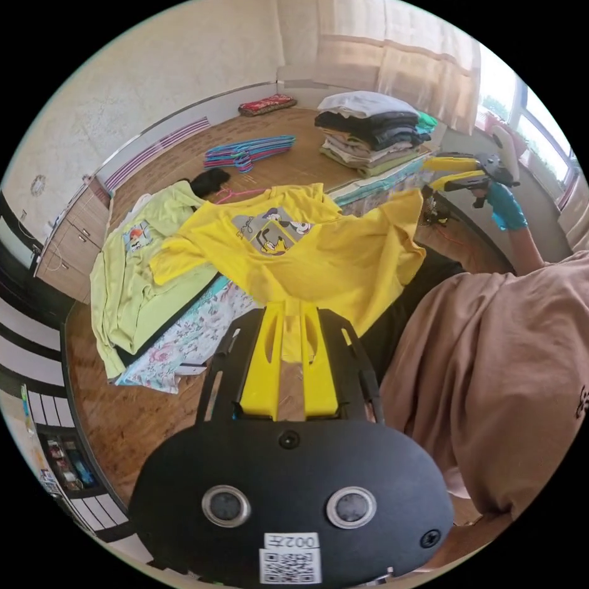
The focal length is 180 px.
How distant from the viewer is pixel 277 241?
499 millimetres

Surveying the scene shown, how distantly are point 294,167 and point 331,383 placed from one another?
88.8cm

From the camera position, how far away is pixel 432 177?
1119mm

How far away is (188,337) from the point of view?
1.810ft

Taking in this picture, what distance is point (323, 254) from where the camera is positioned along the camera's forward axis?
1.516ft

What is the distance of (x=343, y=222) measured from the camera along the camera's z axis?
483 mm

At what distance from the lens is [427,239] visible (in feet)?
3.87

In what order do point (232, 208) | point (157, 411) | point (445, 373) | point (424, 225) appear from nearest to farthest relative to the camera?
point (445, 373) → point (232, 208) → point (157, 411) → point (424, 225)

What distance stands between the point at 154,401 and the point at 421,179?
264.9 cm

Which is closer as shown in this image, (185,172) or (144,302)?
(144,302)

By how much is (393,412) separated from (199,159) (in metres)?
1.56

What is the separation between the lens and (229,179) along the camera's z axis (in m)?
0.71

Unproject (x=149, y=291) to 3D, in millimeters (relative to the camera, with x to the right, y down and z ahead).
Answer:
(-425, -13, 416)

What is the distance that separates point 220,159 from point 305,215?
2.233 feet

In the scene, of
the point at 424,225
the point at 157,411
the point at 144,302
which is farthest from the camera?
the point at 424,225

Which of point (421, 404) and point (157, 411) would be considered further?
point (157, 411)

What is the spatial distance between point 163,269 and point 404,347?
0.62 m

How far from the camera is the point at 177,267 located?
1.422ft

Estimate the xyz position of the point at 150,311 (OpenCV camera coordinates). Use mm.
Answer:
(-435, 48, 426)

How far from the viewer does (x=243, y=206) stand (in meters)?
0.57

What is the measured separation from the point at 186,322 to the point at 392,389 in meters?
0.58

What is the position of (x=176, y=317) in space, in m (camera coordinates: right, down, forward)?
(-0.358, 0.067, 0.464)
